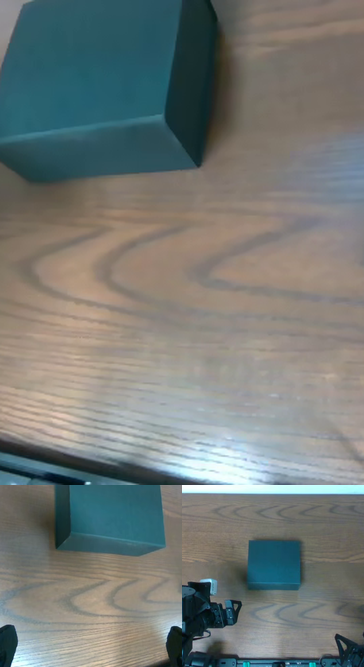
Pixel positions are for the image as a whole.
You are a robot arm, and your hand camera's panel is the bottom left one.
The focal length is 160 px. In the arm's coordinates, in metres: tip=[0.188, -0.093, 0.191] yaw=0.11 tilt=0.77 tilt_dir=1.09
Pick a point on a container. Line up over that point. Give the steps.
Container: at (110, 515)
Going straight down, the gripper lands at: (31, 612)
Error right in the image ≈ 0.099 m
Error up in the image ≈ 0.159 m
Image right, in the arm's axes = (cos(yaw), sin(yaw)) = (cos(0.11), sin(0.11)) = (0.994, 0.110)
Image up, in the arm's axes = (-sin(yaw), cos(yaw)) = (-0.110, 0.994)
Move = error right × image right + error up × image up = 0.099 × (0.994, 0.110) + 0.159 × (-0.110, 0.994) = (0.081, 0.169) m
Goal = tip + move = (0.188, -0.093) + (0.081, 0.169) = (0.269, 0.076) m
Length of the move = √(0.081² + 0.169²) = 0.187 m
Lined up before the move (within 0.02 m)? 0.187 ≥ 0.02, so no
